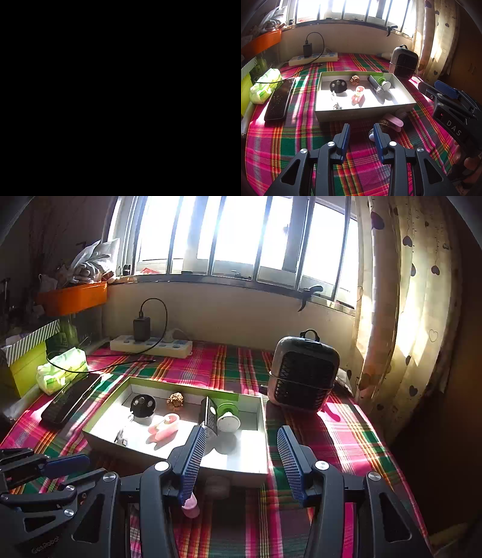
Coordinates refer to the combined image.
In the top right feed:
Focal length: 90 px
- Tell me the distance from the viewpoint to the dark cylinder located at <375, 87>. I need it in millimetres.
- 257 mm
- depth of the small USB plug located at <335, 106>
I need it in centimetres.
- 19.5 cm
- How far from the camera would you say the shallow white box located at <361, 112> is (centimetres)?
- 18.1 cm
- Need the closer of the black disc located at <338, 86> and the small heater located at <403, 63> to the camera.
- the black disc
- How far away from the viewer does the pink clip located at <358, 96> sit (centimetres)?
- 23.0 cm
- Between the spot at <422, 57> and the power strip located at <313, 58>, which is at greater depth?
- the spot at <422, 57>
